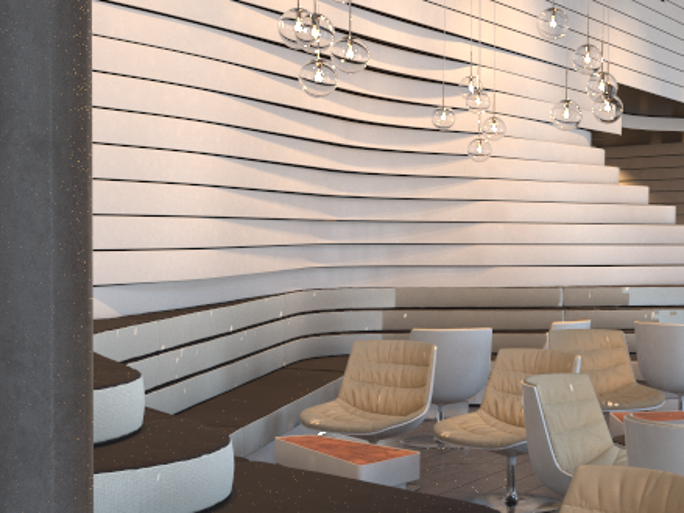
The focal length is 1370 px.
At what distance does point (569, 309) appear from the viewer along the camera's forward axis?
1125 cm

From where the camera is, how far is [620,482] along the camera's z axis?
3581 millimetres

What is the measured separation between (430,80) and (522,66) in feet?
4.82

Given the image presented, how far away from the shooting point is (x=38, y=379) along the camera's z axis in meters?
1.56

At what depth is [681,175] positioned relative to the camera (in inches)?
805

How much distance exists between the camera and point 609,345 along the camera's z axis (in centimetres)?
857

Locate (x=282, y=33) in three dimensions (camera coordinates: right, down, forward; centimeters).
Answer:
(-24, -92, 577)

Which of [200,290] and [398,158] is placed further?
[398,158]

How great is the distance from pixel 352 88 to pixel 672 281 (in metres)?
3.87

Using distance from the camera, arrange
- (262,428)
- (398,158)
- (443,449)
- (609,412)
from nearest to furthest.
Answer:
(262,428), (609,412), (443,449), (398,158)

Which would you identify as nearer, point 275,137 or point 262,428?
point 262,428

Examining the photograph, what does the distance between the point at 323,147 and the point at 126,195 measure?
2694 mm

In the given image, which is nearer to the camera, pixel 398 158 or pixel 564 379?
pixel 564 379

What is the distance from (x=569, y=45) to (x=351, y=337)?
375cm

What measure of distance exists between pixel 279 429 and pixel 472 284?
3.84 meters

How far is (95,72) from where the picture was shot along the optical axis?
704cm

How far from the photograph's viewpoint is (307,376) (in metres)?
9.37

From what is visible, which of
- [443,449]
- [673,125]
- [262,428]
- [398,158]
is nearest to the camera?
[262,428]

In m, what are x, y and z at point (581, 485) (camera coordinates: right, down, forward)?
(0.64, 0.61, 3.62)

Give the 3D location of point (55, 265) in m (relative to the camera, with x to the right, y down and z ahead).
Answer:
(-0.32, 0.01, 1.58)

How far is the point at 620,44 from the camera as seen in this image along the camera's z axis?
13915mm

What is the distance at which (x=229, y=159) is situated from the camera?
8.26 m

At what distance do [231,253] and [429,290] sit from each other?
3.04 m
